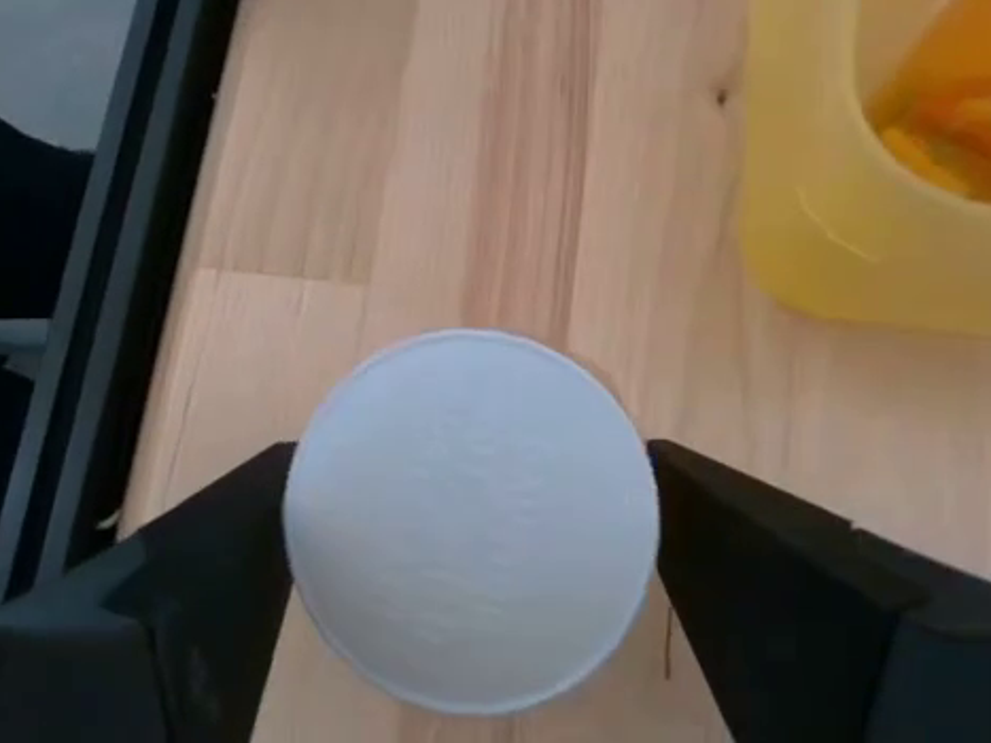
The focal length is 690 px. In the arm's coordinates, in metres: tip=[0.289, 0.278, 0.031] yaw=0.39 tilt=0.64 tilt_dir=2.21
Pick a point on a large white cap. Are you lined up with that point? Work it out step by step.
Large white cap: at (474, 523)
Going straight down, the gripper lands at: (482, 474)
Error right in the picture ≈ 0.002 m
Error up in the picture ≈ -0.008 m
Picture right, in the arm's axes = (cos(yaw), sin(yaw)) = (cos(0.39), sin(0.39)) = (0.925, 0.380)
Picture up, in the arm's axes = (-sin(yaw), cos(yaw)) = (-0.380, 0.925)
Move = error right × picture right + error up × picture up = 0.002 × (0.925, 0.380) + (-0.008) × (-0.380, 0.925) = (0.005, -0.007) m
New position = tip + move = (0.289, 0.278) + (0.005, -0.007) = (0.294, 0.271) m
Length of the move = √(0.005² + (-0.007)²) = 0.009 m
Lined up (within 0.02 m)? 0.009 < 0.02, so yes
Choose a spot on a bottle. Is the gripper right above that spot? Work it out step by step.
Bottle: at (983, 113)
Going straight down, the gripper lands at: (482, 474)
Error right in the picture ≈ 0.100 m
Error up in the picture ≈ 0.073 m
Picture right, in the arm's axes = (cos(yaw), sin(yaw)) = (cos(0.39), sin(0.39)) = (0.925, 0.380)
Picture up, in the arm's axes = (-sin(yaw), cos(yaw)) = (-0.380, 0.925)
Move = error right × picture right + error up × picture up = 0.100 × (0.925, 0.380) + 0.073 × (-0.380, 0.925) = (0.065, 0.106) m
New position = tip + move = (0.289, 0.278) + (0.065, 0.106) = (0.354, 0.384) m
Length of the move = √(0.065² + 0.106²) = 0.124 m
Lined up (within 0.02 m)? 0.124 ≥ 0.02, so no
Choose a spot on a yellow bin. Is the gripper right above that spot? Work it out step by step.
Yellow bin: at (871, 247)
Going straight down, the gripper lands at: (482, 474)
Error right in the picture ≈ 0.062 m
Error up in the picture ≈ 0.034 m
Picture right, in the arm's axes = (cos(yaw), sin(yaw)) = (cos(0.39), sin(0.39)) = (0.925, 0.380)
Picture up, in the arm's axes = (-sin(yaw), cos(yaw)) = (-0.380, 0.925)
Move = error right × picture right + error up × picture up = 0.062 × (0.925, 0.380) + 0.034 × (-0.380, 0.925) = (0.044, 0.055) m
New position = tip + move = (0.289, 0.278) + (0.044, 0.055) = (0.333, 0.333) m
Length of the move = √(0.044² + 0.055²) = 0.070 m
Lined up (within 0.02 m)? 0.070 ≥ 0.02, so no
